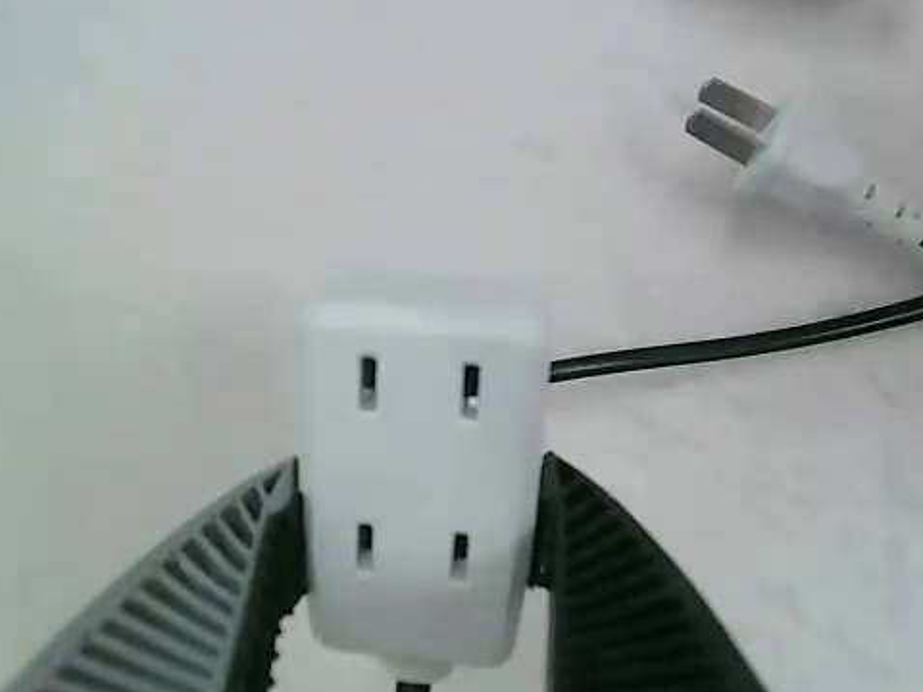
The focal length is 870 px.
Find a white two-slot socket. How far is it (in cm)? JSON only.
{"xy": [422, 368], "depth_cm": 11.1}
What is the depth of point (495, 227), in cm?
21.3
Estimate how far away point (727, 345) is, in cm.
20.1
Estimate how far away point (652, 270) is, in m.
0.206
